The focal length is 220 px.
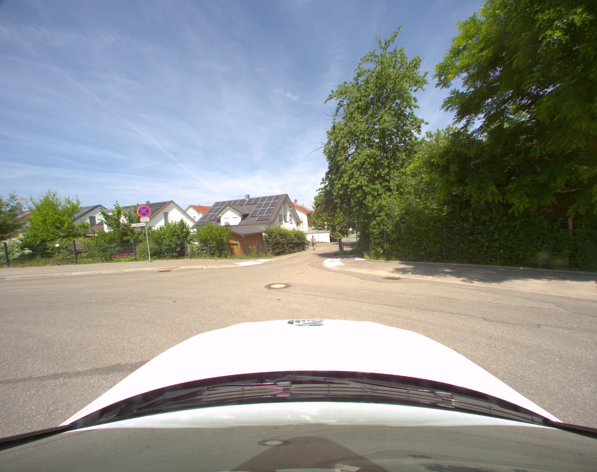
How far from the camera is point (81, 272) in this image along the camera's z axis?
934 centimetres

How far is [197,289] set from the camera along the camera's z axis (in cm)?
650

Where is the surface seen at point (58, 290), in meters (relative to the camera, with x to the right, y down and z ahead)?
(-7.41, 1.66, 6.77)

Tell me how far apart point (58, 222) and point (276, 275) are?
1549 centimetres

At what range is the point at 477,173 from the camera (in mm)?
7327

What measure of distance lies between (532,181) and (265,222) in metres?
23.7

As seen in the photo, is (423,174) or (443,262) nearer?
(423,174)

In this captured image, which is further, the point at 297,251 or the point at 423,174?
the point at 297,251

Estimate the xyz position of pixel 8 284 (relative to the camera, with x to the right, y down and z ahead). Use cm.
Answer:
(-1014, 170, 769)

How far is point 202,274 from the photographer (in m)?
8.81

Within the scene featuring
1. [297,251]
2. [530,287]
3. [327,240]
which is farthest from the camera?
[327,240]

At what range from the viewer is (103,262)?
1158 cm

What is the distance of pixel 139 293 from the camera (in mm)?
6087

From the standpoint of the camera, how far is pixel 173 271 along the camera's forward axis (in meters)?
9.78

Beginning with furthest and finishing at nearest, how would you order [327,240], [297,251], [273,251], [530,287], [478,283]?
[327,240], [297,251], [273,251], [478,283], [530,287]

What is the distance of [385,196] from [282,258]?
8147 millimetres

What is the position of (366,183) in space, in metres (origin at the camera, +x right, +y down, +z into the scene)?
(3.16, -2.50, 11.08)

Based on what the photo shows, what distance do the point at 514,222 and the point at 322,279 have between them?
254 inches

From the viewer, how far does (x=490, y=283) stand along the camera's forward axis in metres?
5.86

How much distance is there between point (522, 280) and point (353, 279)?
434 centimetres

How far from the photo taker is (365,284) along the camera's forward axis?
21.4ft

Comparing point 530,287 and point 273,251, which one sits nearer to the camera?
point 530,287

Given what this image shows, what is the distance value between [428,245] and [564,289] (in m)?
4.35
